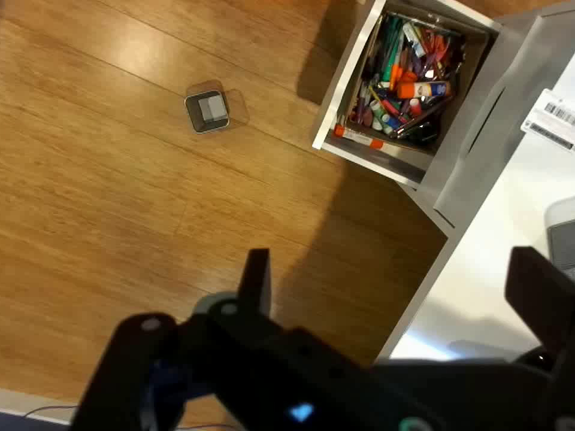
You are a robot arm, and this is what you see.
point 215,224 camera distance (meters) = 1.359
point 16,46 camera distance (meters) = 1.187
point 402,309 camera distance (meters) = 1.462
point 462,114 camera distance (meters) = 0.781
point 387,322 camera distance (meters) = 1.476
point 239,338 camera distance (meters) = 0.104
